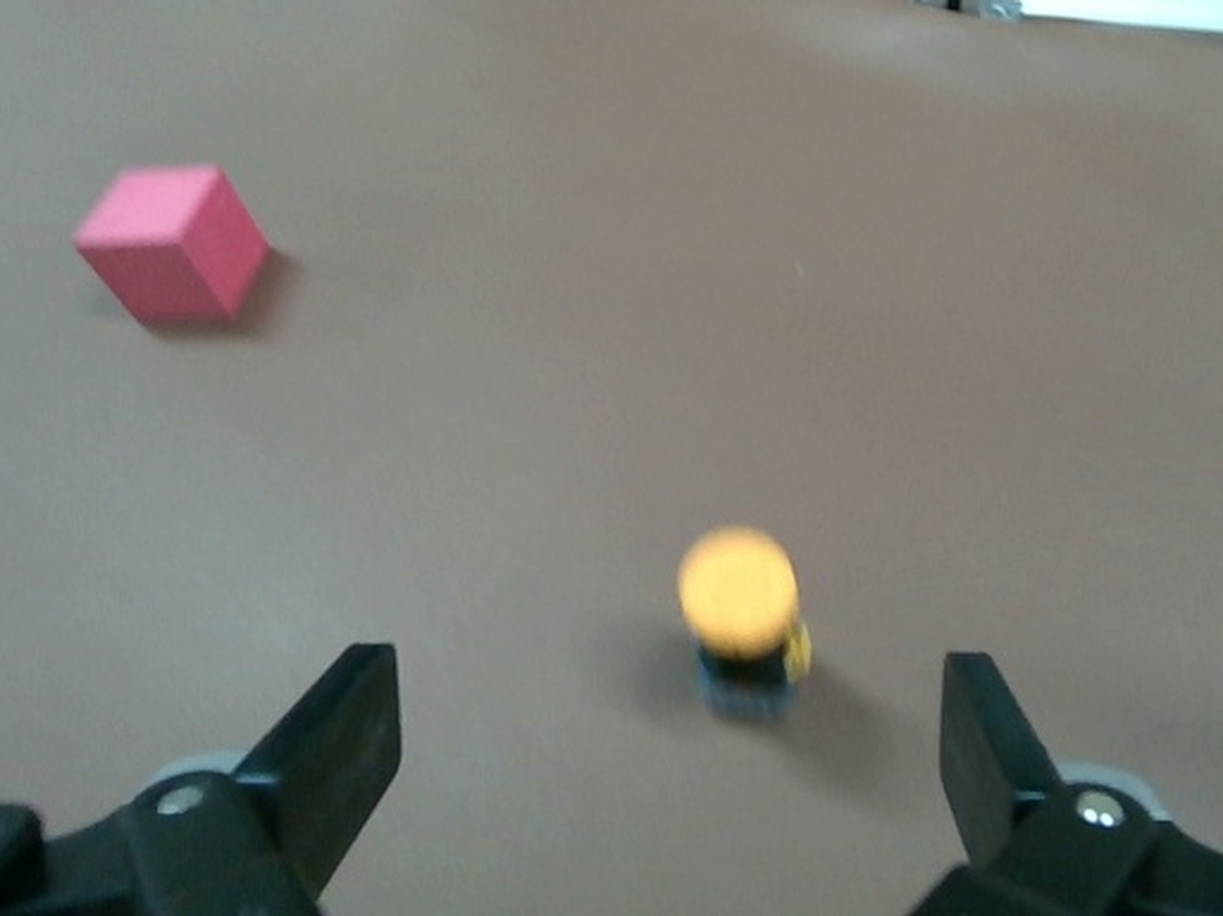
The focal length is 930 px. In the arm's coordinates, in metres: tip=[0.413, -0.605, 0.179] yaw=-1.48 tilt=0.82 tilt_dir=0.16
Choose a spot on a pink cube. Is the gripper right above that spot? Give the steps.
Pink cube: at (168, 237)
Going straight down, the gripper lands at: (749, 915)
Gap right in the image ≈ -0.288 m
Gap up in the image ≈ 0.298 m
Image right, in the arm's axes = (cos(yaw), sin(yaw)) = (cos(-1.48), sin(-1.48)) = (0.091, -0.996)
Image up, in the arm's axes = (-sin(yaw), cos(yaw)) = (0.996, 0.091)
Move = gap right · image right + gap up · image up = -0.288 · (0.091, -0.996) + 0.298 · (0.996, 0.091) = (0.271, 0.314) m
Target = tip + move = (0.413, -0.605) + (0.271, 0.314) = (0.684, -0.291) m
Length of the move = √(0.271² + 0.314²) = 0.415 m
Lined up (within 0.02 m)? 0.415 ≥ 0.02, so no
